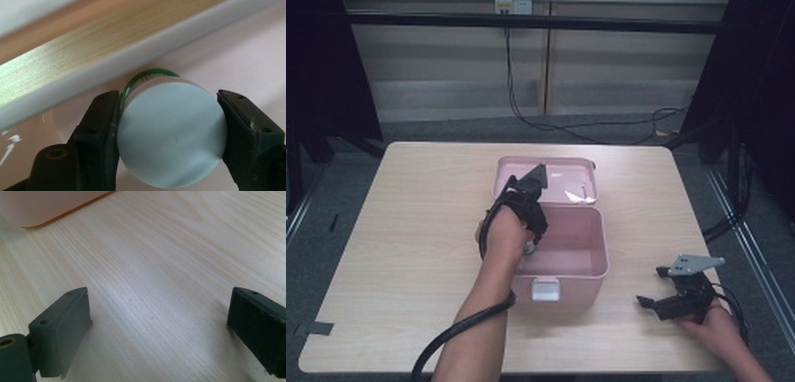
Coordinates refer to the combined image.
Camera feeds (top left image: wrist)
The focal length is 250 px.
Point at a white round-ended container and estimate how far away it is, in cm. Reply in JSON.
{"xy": [170, 128], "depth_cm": 8.8}
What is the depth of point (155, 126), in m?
0.09
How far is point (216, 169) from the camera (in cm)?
17.7
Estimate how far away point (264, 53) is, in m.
0.16
